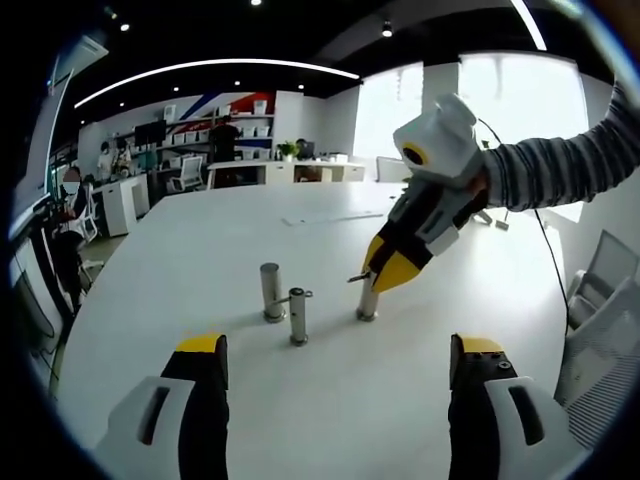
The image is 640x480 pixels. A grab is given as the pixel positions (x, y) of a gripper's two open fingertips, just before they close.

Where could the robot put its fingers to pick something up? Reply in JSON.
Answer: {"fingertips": [[273, 319], [318, 314]]}

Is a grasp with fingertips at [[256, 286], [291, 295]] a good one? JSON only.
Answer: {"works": true}

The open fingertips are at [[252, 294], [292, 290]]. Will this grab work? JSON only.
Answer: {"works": true}

